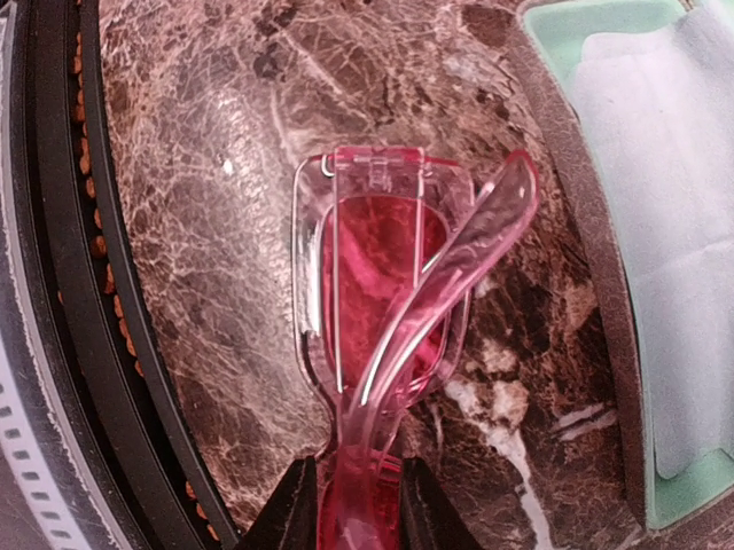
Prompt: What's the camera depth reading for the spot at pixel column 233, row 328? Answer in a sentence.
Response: By my estimate, the spot at pixel column 233, row 328 is 0.109 meters from the camera.

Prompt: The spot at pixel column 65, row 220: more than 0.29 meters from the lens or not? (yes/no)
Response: no

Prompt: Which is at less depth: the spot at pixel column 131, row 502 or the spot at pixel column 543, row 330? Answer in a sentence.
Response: Comparing the spot at pixel column 131, row 502 with the spot at pixel column 543, row 330, the nearer to the camera is the spot at pixel column 543, row 330.

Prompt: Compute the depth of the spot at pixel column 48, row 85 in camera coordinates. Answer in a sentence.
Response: The estimated depth of the spot at pixel column 48, row 85 from the camera is 0.117 meters.

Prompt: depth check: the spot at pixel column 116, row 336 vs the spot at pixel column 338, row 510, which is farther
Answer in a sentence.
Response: Given the spot at pixel column 116, row 336 and the spot at pixel column 338, row 510, the farther one from the lens is the spot at pixel column 116, row 336.

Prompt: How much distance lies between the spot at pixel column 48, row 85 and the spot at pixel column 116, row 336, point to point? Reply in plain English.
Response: Straight-line distance, the spot at pixel column 48, row 85 to the spot at pixel column 116, row 336: 0.111 meters.

